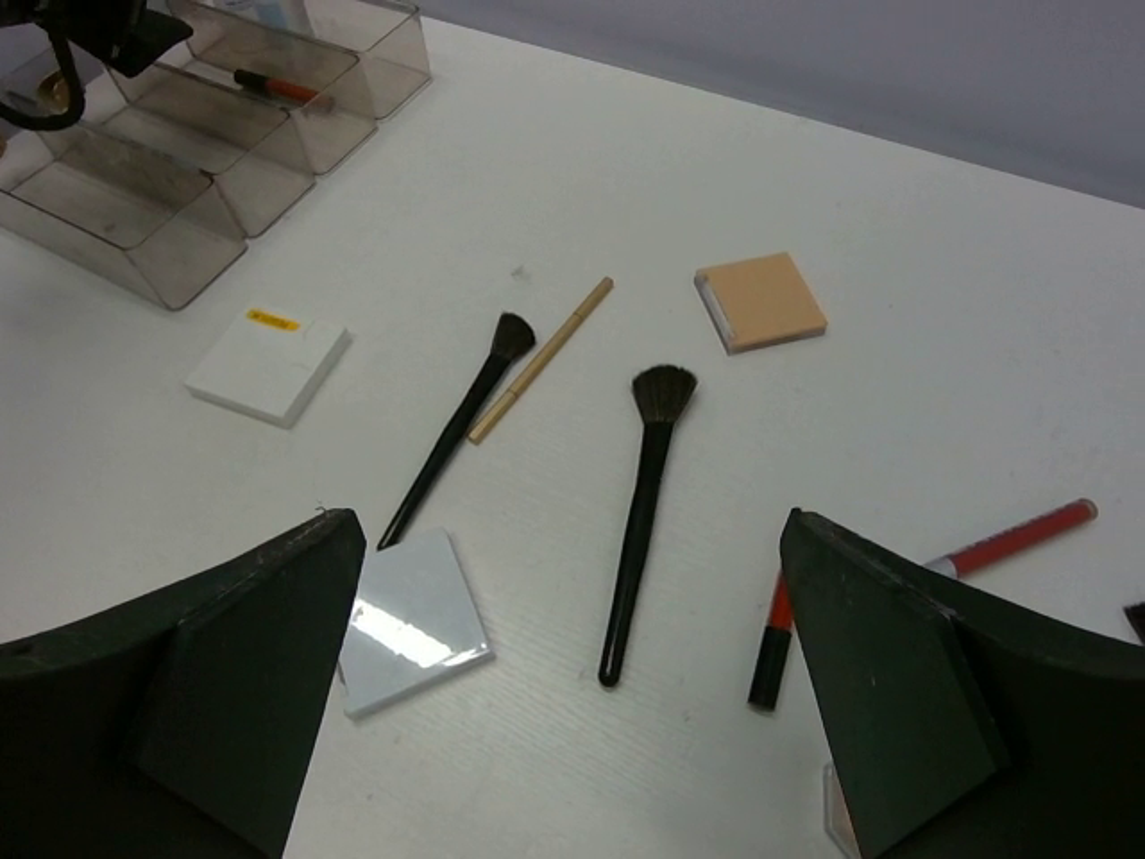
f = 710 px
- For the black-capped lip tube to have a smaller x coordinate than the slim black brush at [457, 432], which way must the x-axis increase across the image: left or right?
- Left
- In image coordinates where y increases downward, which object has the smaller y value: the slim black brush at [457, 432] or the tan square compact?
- The tan square compact
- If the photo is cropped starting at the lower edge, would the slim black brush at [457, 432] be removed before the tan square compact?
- Yes
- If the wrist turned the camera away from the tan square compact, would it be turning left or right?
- Left
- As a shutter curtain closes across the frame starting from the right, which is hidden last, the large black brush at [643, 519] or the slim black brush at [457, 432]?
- The slim black brush
